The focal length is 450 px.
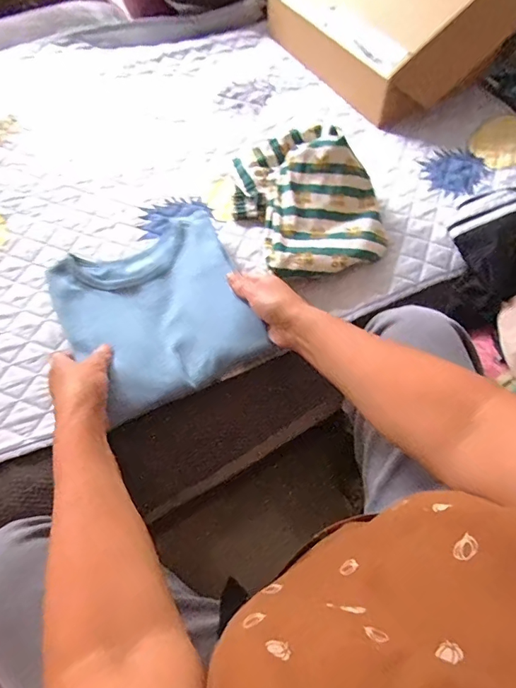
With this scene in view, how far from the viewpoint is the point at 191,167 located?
0.751 metres

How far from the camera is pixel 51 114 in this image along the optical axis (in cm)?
81.0

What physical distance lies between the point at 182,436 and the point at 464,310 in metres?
0.428

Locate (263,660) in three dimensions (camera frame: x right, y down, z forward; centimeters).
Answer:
(0.3, 18.2, 26.0)

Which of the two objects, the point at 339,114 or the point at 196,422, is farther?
the point at 339,114

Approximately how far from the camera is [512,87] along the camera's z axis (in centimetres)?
82.5

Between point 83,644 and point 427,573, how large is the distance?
22.4 cm

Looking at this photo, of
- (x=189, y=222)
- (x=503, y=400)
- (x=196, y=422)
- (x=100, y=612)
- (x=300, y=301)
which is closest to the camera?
(x=100, y=612)

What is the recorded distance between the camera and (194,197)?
2.357ft

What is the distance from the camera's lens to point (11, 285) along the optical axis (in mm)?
635

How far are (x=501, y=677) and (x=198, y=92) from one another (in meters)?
0.914

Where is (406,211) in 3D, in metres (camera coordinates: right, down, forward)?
(0.227, -0.202, 0.692)

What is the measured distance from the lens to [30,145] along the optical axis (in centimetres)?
76.1

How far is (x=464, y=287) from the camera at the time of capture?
0.644 meters

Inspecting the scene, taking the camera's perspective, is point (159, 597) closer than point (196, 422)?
Yes

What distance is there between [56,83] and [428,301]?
0.790 metres

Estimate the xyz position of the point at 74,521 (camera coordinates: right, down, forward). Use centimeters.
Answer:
(-14.3, 13.9, 35.5)

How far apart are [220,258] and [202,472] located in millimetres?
283

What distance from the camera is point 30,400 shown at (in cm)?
54.9

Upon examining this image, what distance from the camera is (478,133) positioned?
0.774 metres

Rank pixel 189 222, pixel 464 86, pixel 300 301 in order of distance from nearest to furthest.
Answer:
pixel 300 301 → pixel 189 222 → pixel 464 86

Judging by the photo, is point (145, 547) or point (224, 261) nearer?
point (145, 547)

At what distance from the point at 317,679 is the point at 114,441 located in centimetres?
38.6
